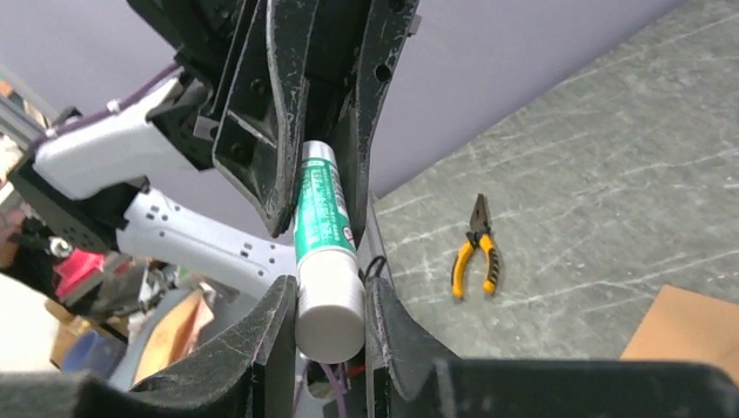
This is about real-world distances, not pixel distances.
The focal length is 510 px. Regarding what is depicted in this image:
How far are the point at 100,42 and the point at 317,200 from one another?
67.0 cm

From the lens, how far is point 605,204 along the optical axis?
57.5cm

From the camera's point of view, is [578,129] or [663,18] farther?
[663,18]

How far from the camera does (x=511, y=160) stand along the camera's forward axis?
714 mm

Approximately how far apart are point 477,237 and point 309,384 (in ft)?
0.920

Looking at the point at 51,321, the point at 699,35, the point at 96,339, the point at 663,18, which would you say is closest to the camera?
the point at 699,35

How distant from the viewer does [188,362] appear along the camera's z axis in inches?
3.27

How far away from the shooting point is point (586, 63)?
76.1 cm

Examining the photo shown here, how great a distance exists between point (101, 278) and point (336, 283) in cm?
138.8

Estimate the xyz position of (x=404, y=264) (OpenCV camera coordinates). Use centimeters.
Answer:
(4.8, 7.7, 70.0)

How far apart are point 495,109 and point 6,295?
121.56 inches

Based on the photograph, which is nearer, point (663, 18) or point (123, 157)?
point (123, 157)

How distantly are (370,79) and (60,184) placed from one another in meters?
0.377

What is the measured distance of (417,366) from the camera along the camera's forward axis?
80 mm

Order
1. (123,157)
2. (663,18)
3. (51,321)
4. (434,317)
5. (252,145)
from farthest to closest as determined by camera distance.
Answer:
(51,321), (663,18), (434,317), (123,157), (252,145)

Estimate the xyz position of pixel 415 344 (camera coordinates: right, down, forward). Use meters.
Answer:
(0.008, 0.024, 0.090)

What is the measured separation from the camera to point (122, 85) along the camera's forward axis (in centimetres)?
72.8

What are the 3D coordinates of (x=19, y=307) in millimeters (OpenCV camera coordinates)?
(-2004, 561, 2827)

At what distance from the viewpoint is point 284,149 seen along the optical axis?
0.179 metres

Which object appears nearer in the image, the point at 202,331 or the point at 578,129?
the point at 578,129

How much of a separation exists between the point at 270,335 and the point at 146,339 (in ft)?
2.683

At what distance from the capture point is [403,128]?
31.22 inches

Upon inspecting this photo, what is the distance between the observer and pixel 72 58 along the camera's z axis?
2.291ft
